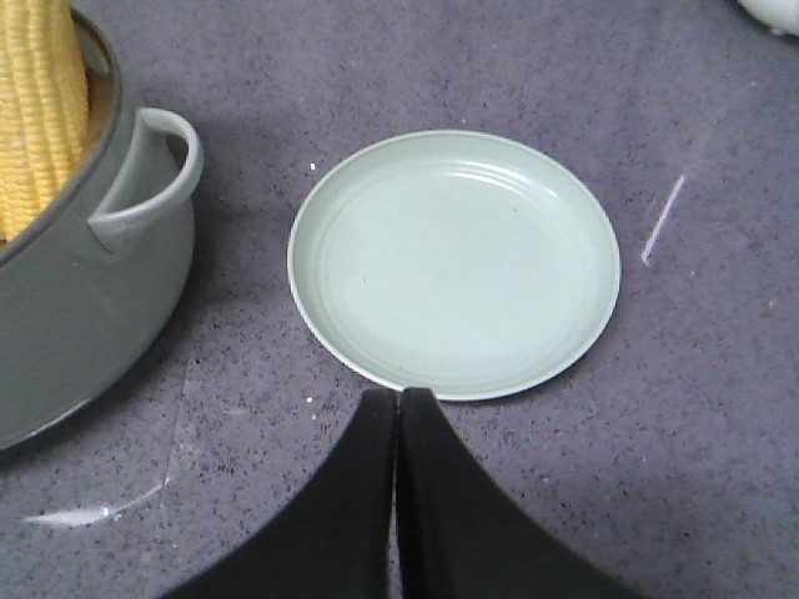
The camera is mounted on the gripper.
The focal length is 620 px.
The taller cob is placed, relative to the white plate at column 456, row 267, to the left in this shot.
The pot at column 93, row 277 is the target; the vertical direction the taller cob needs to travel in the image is down.
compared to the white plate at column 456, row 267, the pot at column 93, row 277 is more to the left in this shot.
